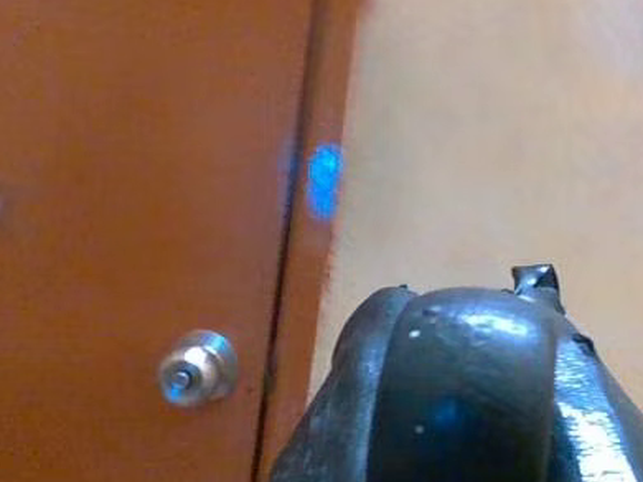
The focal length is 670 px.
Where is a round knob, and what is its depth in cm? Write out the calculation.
Position in the image: (198, 370)
Edges: (160, 382), (234, 353)
Size in the image = √((234 - 160)² + (382 - 353)²) = 79 px
Actual size ≈ 6.9 cm
Depth = focal length × actual size / size in the image = 670 × 6.9 / 79 = 58.5 cm
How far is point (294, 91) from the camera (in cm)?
56.3
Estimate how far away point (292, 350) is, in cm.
58.8
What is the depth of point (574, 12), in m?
0.59
